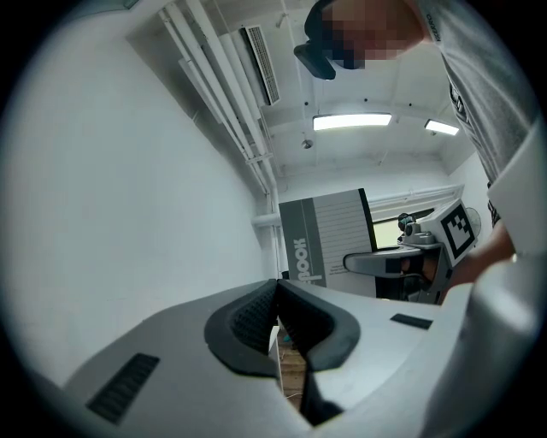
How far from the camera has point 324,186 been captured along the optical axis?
2.142 meters

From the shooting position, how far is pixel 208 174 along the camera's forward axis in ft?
3.438

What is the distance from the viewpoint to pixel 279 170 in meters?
2.270

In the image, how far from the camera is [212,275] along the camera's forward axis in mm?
993

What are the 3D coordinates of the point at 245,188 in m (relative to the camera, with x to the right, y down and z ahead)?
(-0.391, -0.392, 1.752)

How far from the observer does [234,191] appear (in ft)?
4.849

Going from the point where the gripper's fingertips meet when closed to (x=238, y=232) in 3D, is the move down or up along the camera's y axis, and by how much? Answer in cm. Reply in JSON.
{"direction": "down", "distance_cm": 12.9}

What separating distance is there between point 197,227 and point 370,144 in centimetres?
275.8

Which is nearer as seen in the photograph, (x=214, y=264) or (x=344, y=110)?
(x=214, y=264)

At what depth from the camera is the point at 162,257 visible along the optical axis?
60.0 cm

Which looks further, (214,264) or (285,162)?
(285,162)

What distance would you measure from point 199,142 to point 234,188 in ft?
2.138

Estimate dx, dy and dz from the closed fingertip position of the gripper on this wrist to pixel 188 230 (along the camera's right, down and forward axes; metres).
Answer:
(-0.614, 0.045, 0.708)

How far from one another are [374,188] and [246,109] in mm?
2271

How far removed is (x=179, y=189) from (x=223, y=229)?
0.576 metres

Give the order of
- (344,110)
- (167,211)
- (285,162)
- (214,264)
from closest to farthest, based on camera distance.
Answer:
(167,211) < (214,264) < (344,110) < (285,162)

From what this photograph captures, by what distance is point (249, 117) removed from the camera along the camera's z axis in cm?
111.1

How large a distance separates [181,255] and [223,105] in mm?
1321

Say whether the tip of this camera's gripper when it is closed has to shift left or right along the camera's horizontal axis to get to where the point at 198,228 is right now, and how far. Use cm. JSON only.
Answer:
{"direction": "left", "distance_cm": 59.0}

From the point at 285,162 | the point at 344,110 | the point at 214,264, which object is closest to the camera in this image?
the point at 214,264

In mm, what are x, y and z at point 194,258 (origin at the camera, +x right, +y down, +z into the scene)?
(-585, 311, 841)

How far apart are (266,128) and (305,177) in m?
1.101

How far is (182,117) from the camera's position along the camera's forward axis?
28.64 inches

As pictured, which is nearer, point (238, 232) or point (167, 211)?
point (167, 211)

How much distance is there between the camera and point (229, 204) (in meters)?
1.355

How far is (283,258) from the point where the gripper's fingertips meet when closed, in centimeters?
207.9

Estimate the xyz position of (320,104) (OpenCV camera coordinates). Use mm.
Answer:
(578, -1401, 1263)
